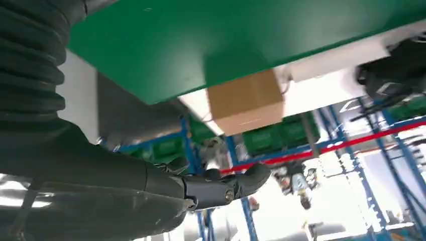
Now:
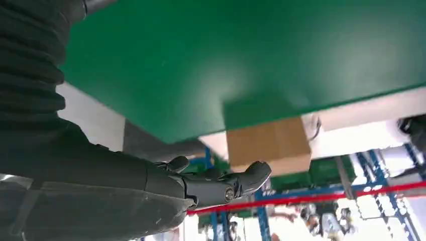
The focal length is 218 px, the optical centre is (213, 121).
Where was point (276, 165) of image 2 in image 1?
[253, 116]
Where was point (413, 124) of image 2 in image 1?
[366, 75]
